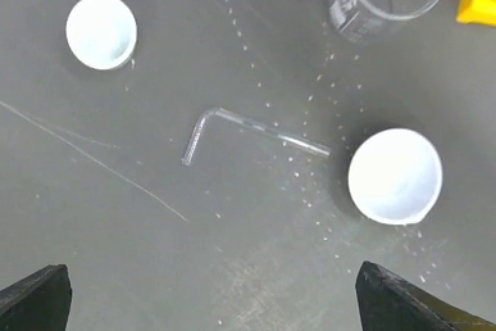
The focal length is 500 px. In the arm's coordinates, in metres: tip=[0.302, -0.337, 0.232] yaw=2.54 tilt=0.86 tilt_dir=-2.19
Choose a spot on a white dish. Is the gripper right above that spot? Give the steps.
White dish: pixel (100, 30)
Going straight down, the gripper lands at: (209, 236)
Error right in the picture ≈ -0.070 m
Error up in the picture ≈ 0.137 m
Picture right, in the arm's axes = (cos(yaw), sin(yaw)) = (cos(2.54), sin(2.54)) = (-0.824, 0.566)
Picture up, in the arm's axes = (-sin(yaw), cos(yaw)) = (-0.566, -0.824)
Move = error right * picture right + error up * picture up = -0.070 * (-0.824, 0.566) + 0.137 * (-0.566, -0.824) = (-0.020, -0.153) m
Target = tip + move = (0.302, -0.337) + (-0.020, -0.153) = (0.282, -0.490) m
Distance to move = sqrt((-0.020)^2 + (-0.153)^2) = 0.154 m
Lined up (within 0.02 m)? 0.154 >= 0.02, so no
